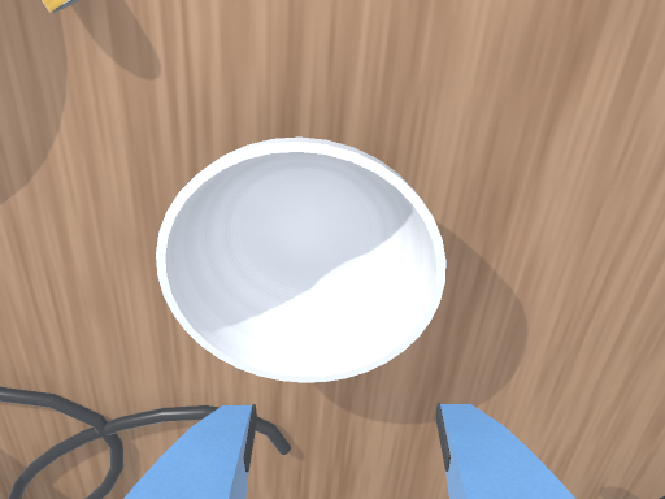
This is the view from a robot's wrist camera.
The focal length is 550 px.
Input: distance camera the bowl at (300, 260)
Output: Close to 21 cm.
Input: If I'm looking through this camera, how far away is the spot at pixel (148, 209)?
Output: Roughly 20 cm.
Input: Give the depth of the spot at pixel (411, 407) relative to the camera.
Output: Looks like 25 cm.
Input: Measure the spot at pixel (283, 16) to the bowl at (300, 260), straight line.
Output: Close to 8 cm.
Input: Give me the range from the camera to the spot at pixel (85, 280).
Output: Depth: 22 cm.
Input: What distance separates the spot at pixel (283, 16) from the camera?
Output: Somewhere near 16 cm.
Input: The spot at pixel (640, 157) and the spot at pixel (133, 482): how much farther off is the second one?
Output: 10 cm, approximately.
